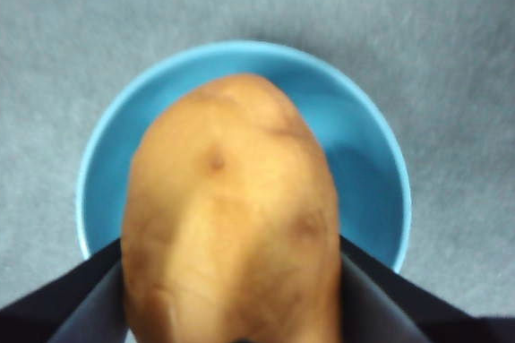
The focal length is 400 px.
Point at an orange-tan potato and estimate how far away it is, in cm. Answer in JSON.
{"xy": [230, 223], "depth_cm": 8.3}
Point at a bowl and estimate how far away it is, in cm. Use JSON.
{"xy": [364, 171], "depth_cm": 16.8}
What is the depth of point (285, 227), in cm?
8.6
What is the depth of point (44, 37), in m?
0.213
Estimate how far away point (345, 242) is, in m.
0.120
